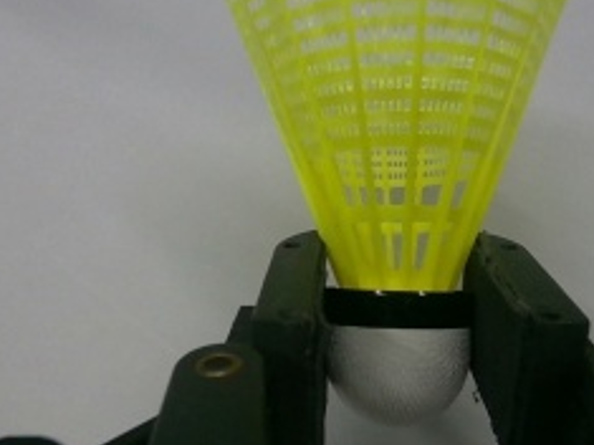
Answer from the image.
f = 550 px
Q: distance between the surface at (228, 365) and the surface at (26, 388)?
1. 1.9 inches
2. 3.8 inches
2.
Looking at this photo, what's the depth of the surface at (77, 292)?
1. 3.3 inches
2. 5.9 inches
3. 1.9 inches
2.
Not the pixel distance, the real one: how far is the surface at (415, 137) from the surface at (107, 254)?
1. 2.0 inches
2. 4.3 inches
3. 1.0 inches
2.
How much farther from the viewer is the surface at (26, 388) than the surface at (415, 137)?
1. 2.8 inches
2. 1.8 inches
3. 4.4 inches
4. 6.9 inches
1.
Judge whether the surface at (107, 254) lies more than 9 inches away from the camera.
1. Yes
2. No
2.
